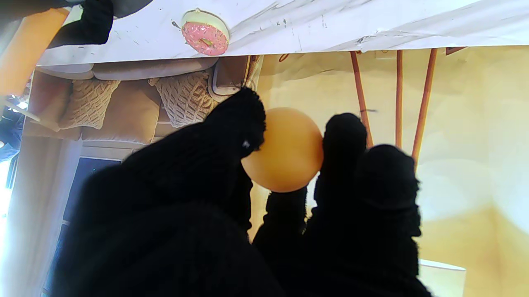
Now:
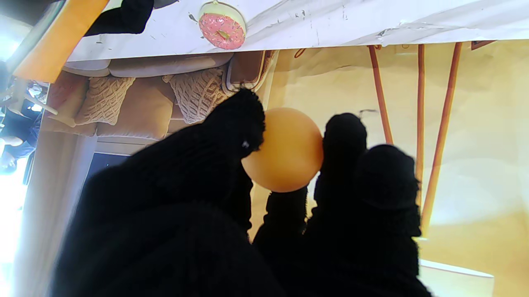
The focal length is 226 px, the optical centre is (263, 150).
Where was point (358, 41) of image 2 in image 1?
[338, 47]
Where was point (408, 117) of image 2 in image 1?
[387, 120]
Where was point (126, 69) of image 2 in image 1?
[110, 72]
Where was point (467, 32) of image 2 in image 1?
[440, 39]
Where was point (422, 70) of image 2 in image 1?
[400, 74]
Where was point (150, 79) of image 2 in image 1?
[135, 82]
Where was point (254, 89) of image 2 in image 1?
hidden
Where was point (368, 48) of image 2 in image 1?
[350, 53]
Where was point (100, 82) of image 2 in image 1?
[84, 85]
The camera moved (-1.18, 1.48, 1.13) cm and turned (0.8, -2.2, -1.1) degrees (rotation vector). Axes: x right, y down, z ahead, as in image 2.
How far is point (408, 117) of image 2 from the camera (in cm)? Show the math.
Same point in image 1: (387, 120)
Lens distortion: small
With the camera's turn undone = (387, 120) rotated by (-0.8, 2.2, 1.1) degrees = (399, 125)
Disparity in x = 399 - 408 = -9 px, too small to triangulate
Estimated depth ≈ 44.5 cm
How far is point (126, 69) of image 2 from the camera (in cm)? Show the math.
Same point in image 1: (110, 72)
Lens distortion: small
With the camera's turn undone = (110, 72) rotated by (-0.8, 2.2, 1.1) degrees = (124, 75)
Disparity in y = 75 - 69 = 6 px, too small to triangulate
Estimated depth ≈ 74.2 cm
